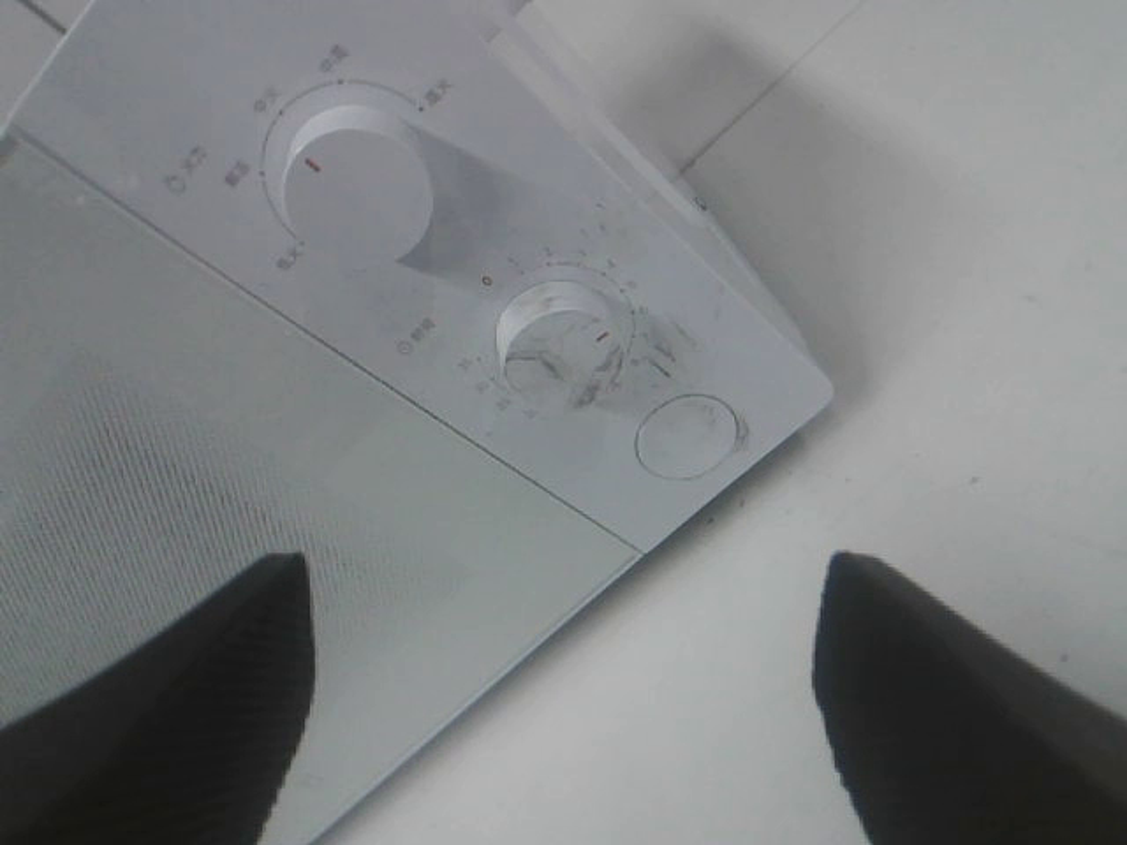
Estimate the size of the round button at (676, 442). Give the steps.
True size ≈ 3.5 cm
Opposite edges: (642, 460), (735, 414)
Apparent size = sqrt((735 - 642)^2 + (460 - 414)^2) = 104 px
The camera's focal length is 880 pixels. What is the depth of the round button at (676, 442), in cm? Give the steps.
Distance from the camera = focal length * true size / apparent size = 880 * 3.5 / 104 = 29.6 cm
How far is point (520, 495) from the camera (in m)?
0.301
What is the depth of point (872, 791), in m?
0.104
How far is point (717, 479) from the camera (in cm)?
31.0
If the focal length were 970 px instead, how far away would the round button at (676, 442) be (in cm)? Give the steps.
Distance from the camera = focal length * true size / apparent size = 970 * 3.5 / 104 = 32.6 cm
